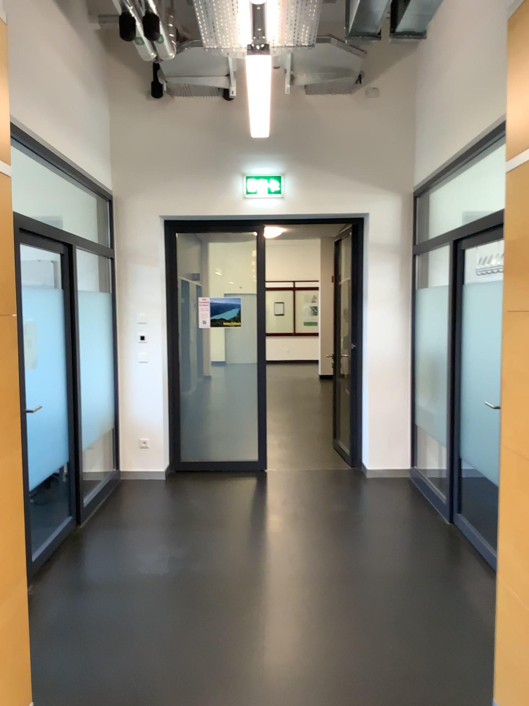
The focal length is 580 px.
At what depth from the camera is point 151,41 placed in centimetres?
388

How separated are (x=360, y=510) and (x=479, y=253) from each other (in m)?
2.10

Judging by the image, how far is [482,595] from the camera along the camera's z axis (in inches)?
125

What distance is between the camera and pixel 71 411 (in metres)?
4.17

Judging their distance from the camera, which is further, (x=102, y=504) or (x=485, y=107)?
(x=102, y=504)

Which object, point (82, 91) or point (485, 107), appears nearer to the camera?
point (485, 107)

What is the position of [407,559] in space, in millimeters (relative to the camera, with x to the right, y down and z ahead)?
(903, 1340, 3650)

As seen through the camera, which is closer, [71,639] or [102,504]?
[71,639]

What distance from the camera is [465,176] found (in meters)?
3.93

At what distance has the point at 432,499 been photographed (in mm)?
4633

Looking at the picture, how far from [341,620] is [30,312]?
2.60 meters

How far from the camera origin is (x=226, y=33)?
147 inches

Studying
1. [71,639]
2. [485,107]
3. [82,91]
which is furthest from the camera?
[82,91]

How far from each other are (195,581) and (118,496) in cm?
176

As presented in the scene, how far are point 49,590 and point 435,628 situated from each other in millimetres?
2117

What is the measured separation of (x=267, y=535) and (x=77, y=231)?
256 centimetres

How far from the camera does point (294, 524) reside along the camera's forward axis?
4242mm

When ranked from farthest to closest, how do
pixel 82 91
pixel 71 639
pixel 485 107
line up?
pixel 82 91
pixel 485 107
pixel 71 639

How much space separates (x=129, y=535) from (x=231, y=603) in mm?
1238

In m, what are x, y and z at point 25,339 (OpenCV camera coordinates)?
(-1.48, -0.04, 3.62)

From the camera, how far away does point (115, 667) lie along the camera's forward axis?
8.56 ft

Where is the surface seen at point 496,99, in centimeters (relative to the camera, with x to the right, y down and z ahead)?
(135, -143, 339)

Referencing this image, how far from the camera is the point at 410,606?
3.09 meters
